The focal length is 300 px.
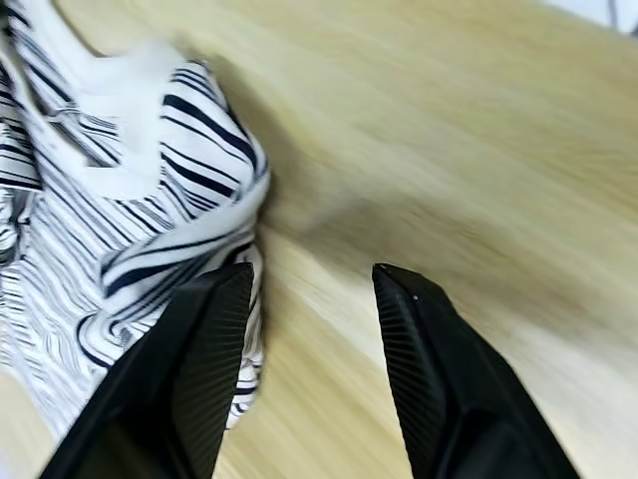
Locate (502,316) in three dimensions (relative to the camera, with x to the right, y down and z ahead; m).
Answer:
(0.056, 0.019, 0.093)

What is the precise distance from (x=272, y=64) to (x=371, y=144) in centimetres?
4.7

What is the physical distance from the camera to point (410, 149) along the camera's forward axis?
9.3 cm

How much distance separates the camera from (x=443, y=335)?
2.47 inches

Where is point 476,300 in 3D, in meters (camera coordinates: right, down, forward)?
(0.049, 0.014, 0.096)

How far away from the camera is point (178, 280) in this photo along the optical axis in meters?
0.114

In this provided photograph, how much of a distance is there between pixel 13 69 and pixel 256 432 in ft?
0.851

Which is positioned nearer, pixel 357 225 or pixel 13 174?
pixel 357 225

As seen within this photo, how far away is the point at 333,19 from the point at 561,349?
0.122 m

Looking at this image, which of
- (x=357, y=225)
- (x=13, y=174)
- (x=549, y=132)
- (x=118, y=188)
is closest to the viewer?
(x=549, y=132)

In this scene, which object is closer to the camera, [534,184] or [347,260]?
[534,184]

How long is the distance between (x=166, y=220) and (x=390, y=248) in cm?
10.2

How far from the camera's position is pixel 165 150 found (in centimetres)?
11.8

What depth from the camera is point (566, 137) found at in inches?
2.97

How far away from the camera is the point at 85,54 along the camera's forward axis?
0.148m

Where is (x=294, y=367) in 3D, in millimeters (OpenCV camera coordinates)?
(-13, 54, 145)

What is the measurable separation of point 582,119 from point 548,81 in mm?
12

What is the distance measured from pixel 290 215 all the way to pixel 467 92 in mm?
70

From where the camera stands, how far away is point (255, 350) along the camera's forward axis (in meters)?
0.147

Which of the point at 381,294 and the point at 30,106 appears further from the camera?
the point at 30,106

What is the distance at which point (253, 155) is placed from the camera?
0.357 feet

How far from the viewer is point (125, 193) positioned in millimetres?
146

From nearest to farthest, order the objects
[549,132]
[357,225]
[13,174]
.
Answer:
1. [549,132]
2. [357,225]
3. [13,174]
